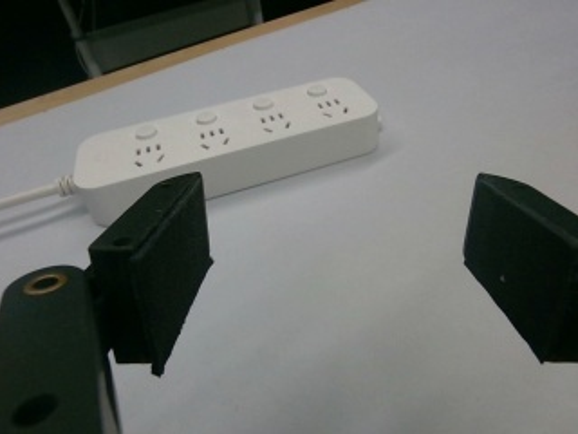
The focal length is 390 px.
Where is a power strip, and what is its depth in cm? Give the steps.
Location: (226, 149)
Opposite edges: (55, 192), (376, 106)
Apparent size = sqrt((376 - 55)^2 + (192 - 106)^2) = 332 px
Actual size: about 21.9 cm
Distance = focal length * actual size / apparent size = 390 * 21.9 / 332 = 25.7 cm
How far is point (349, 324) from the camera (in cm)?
18.0
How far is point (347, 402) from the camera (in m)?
0.154
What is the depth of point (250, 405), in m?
0.156
